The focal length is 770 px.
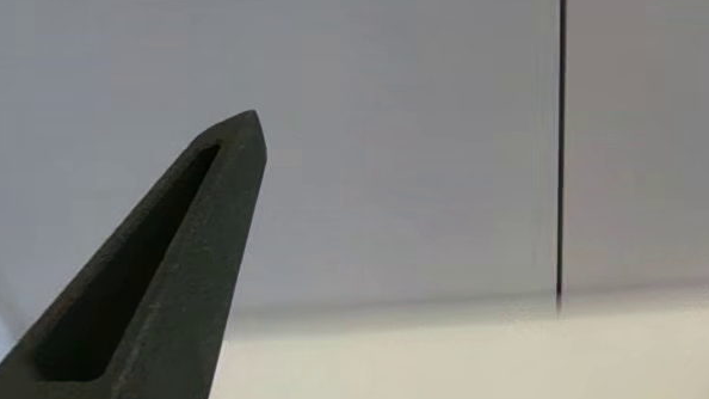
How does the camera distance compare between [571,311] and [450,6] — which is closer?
[450,6]

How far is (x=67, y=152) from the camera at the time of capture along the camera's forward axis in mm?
525

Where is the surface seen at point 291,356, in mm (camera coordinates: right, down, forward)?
(-43, 115, 589)

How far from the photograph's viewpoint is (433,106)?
1.553ft

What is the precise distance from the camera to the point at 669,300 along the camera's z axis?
56.6 cm

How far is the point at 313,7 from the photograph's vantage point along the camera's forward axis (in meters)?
0.438

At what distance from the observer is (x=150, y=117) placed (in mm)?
501

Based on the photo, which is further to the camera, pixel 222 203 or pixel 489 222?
pixel 489 222

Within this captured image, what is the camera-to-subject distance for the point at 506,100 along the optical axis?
465 mm

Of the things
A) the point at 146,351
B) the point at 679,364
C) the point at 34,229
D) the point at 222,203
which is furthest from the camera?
the point at 34,229

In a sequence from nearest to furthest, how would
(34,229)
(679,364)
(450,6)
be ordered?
1. (450,6)
2. (679,364)
3. (34,229)

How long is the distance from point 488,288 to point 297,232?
147mm

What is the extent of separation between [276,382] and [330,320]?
0.064 m

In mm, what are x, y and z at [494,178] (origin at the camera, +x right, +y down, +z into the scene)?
(94, -14, 506)

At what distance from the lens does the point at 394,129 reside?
19.19 inches

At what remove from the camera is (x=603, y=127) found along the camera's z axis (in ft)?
1.540

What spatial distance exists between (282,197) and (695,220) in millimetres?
288

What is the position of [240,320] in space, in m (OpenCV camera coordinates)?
(-0.083, 0.092, 0.621)

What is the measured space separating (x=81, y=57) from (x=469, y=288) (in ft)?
0.986

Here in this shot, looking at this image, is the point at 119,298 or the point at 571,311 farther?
the point at 571,311

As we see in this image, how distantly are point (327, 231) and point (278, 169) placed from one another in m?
0.062

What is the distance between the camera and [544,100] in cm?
46.2

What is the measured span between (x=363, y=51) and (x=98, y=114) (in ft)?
0.556
